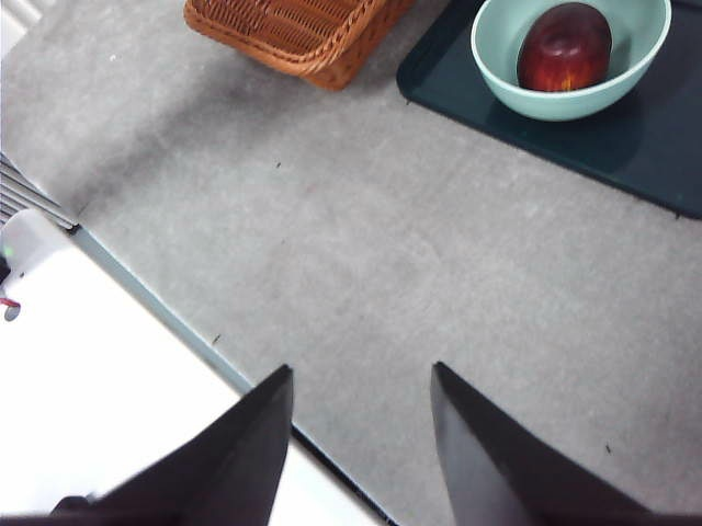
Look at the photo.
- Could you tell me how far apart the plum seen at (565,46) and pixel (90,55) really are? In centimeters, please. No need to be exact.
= 54
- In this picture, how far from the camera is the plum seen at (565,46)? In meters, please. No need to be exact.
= 0.31
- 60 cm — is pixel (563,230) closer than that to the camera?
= Yes
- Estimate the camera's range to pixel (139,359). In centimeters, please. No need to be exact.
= 40
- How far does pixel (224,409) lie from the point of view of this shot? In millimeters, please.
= 357
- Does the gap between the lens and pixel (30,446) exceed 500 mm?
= No
